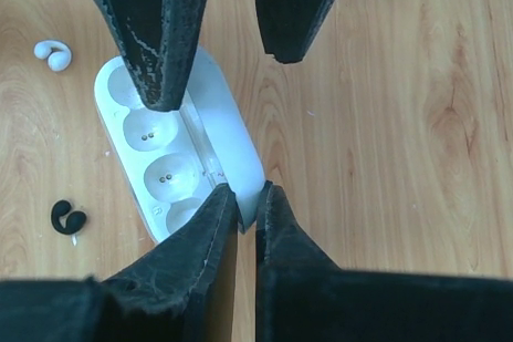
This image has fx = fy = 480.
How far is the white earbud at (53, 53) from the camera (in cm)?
36.3
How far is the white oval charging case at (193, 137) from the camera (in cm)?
15.1
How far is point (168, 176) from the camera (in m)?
0.148
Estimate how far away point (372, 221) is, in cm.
41.6
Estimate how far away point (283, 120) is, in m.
0.415
